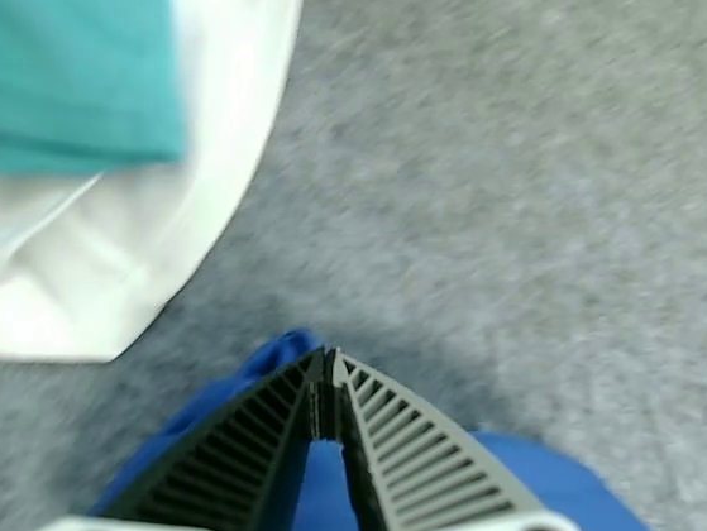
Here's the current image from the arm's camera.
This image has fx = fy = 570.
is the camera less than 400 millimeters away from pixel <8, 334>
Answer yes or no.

yes

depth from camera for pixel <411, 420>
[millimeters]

101 millimeters

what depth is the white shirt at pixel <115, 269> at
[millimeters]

177 millimeters

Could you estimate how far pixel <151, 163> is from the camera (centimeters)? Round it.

18 centimeters

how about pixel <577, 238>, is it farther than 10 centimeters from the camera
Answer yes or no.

yes

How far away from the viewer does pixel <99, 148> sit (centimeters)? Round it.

17 centimeters

